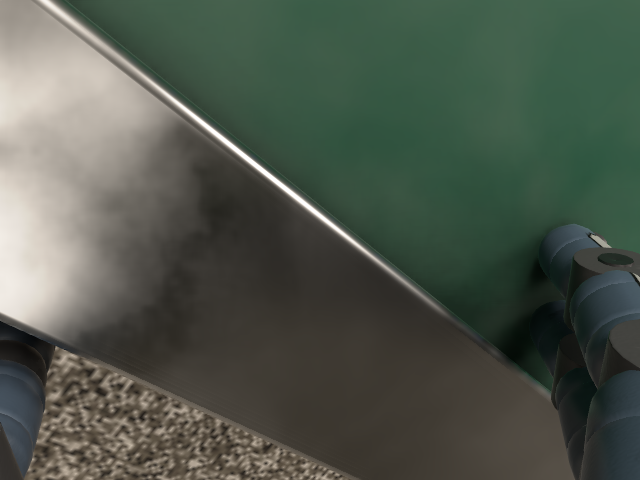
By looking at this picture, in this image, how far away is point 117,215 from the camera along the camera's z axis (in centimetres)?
7.6

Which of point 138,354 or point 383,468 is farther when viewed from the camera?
point 383,468

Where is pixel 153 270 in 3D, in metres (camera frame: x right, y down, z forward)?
(-0.030, 0.005, 0.081)

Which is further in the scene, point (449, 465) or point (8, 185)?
point (449, 465)

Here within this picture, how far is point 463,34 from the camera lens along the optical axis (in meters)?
0.096

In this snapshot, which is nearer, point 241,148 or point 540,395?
point 241,148

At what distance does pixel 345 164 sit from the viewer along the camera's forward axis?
0.098 meters

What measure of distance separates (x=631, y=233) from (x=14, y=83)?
0.500ft

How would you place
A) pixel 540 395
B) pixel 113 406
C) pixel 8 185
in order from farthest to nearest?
pixel 113 406 > pixel 540 395 > pixel 8 185

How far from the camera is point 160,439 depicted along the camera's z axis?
3.195 ft

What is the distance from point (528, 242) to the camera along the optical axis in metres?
0.121

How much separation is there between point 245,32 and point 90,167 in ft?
0.121

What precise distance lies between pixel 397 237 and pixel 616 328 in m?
0.048

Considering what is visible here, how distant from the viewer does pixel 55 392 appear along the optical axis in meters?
0.868

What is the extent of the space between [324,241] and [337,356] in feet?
0.091

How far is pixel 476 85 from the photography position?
10.1 centimetres

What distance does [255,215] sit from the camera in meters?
0.083

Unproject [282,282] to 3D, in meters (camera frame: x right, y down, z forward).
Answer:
(-0.007, 0.008, 0.089)

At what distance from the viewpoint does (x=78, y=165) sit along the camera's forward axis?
0.235ft

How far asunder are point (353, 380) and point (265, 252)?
1.53 inches

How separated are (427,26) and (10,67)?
0.246 ft

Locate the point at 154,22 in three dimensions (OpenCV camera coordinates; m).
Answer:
(-0.029, -0.038, 0.078)

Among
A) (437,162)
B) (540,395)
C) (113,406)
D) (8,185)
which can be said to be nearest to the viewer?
(8,185)
